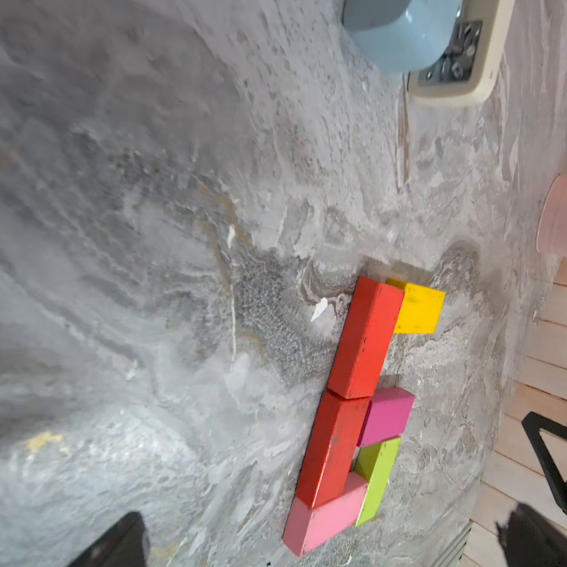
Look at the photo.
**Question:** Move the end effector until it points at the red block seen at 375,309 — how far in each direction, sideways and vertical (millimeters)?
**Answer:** Right by 24mm and up by 7mm.

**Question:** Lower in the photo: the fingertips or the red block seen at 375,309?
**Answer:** The fingertips.

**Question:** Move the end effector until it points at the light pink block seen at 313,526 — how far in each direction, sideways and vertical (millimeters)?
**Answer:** Left by 8mm and down by 99mm.

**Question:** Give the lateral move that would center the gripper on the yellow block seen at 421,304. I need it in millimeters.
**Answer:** Right by 59mm.

